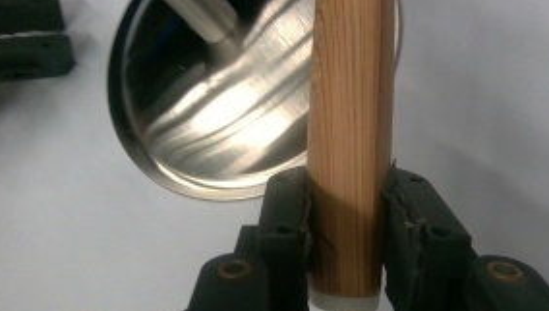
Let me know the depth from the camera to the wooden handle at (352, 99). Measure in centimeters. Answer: Depth: 9.6 cm.
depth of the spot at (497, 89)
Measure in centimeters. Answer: Depth: 15.6 cm.
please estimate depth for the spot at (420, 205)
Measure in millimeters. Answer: I'd say 84 mm.
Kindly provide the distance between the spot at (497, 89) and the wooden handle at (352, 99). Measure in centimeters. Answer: Roughly 9.0 cm.
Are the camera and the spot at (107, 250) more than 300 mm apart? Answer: Nope.
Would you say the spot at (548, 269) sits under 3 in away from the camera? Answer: Nope.
